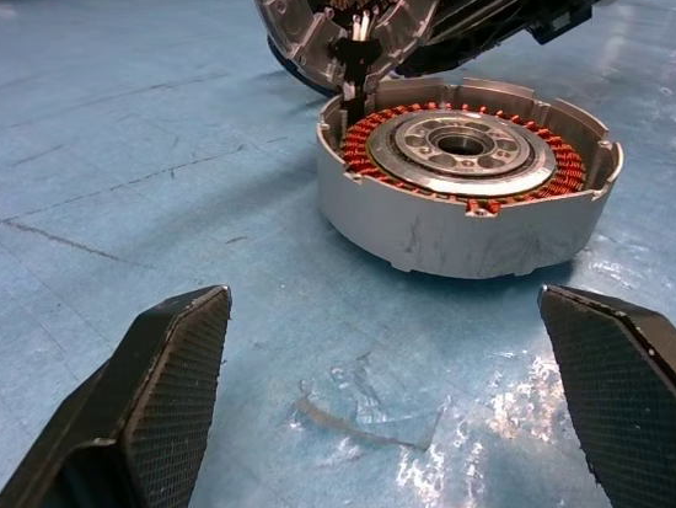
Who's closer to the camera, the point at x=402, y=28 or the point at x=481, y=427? The point at x=481, y=427
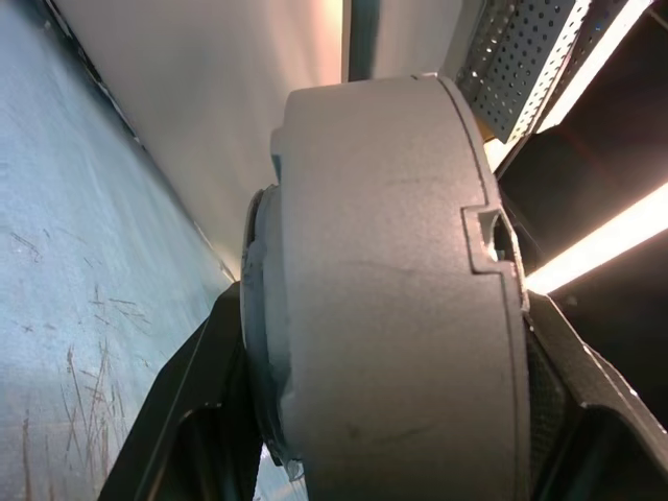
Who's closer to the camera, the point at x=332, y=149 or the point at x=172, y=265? The point at x=332, y=149
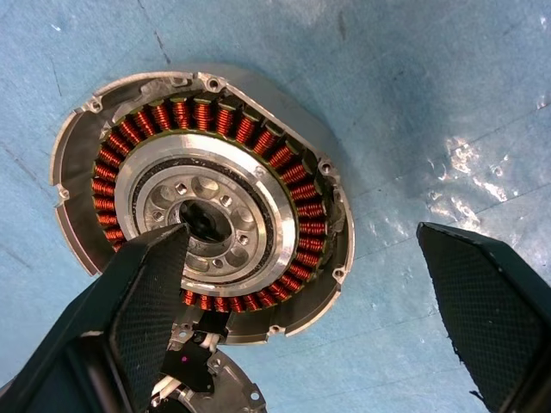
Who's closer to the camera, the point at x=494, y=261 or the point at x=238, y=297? The point at x=494, y=261
